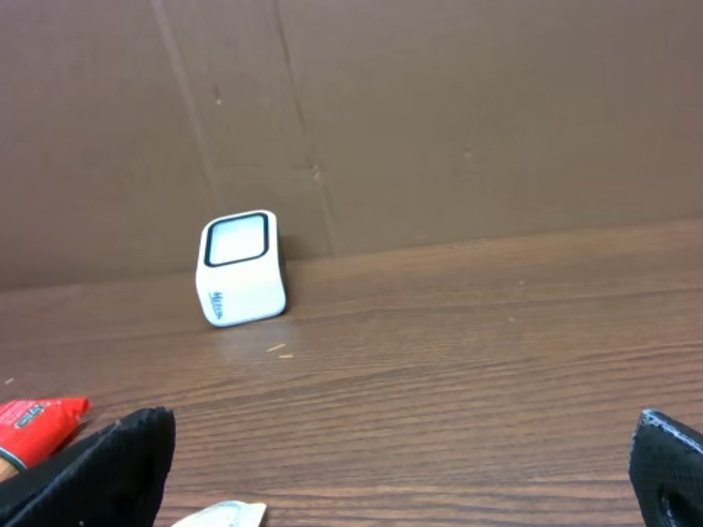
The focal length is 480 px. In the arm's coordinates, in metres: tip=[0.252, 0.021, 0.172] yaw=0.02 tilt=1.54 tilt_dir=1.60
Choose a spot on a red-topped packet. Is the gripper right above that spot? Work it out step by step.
Red-topped packet: at (3, 441)
Where the gripper would land: below the picture
Error right in the picture: about -0.321 m
Error up in the picture: about 0.182 m
Picture right, in the arm's axes = (cos(yaw), sin(yaw)) = (cos(0.02), sin(0.02)) = (1.000, 0.020)
Picture up, in the arm's axes = (-sin(yaw), cos(yaw)) = (-0.020, 1.000)
Move = error right * picture right + error up * picture up = -0.321 * (1.000, 0.020) + 0.182 * (-0.020, 1.000) = (-0.325, 0.176) m
Target = tip + move = (0.252, 0.021) + (-0.325, 0.176) = (-0.073, 0.197) m
Length of the move = sqrt((-0.325)^2 + 0.176^2) = 0.370 m
Lined up (within 0.02 m)? 0.370 >= 0.02, so no
